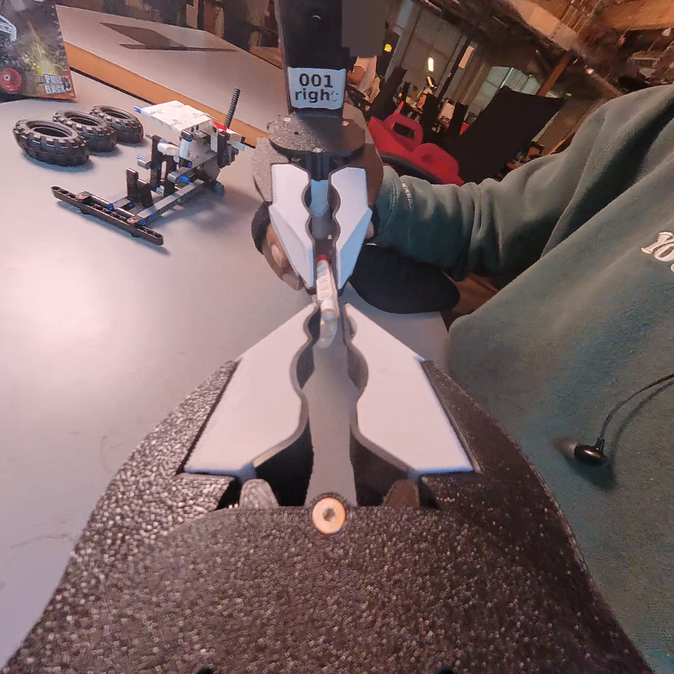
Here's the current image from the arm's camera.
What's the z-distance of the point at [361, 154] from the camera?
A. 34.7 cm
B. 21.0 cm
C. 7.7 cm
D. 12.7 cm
B. 21.0 cm

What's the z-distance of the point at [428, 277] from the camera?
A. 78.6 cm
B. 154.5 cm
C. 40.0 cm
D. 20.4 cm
C. 40.0 cm

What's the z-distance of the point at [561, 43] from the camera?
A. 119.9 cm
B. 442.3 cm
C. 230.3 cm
B. 442.3 cm

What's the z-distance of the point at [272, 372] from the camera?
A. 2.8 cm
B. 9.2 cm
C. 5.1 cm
B. 9.2 cm

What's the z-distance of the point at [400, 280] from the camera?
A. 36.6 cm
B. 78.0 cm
A. 36.6 cm

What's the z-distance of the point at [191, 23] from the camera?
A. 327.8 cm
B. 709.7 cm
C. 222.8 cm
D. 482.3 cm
A. 327.8 cm

